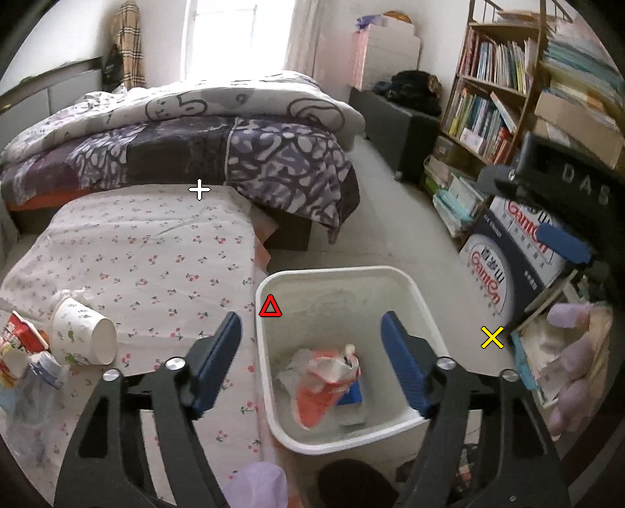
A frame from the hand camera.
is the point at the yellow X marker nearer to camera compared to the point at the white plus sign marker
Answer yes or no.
no
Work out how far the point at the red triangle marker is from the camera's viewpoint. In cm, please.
31.7 cm
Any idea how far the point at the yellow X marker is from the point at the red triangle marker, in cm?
69.9 cm
